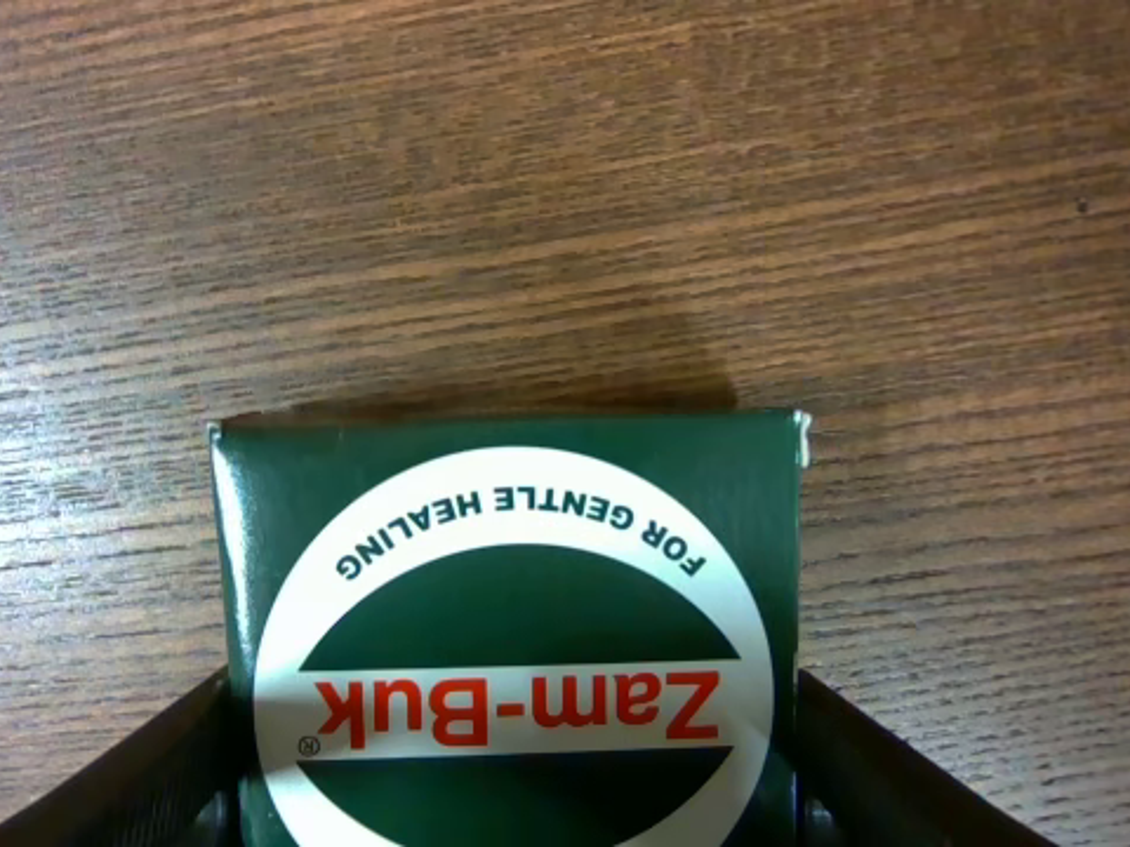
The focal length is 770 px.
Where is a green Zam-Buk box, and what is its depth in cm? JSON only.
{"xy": [509, 579], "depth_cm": 8.1}
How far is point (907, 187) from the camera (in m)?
0.103
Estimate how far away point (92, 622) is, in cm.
10.9
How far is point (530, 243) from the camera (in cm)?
10.5
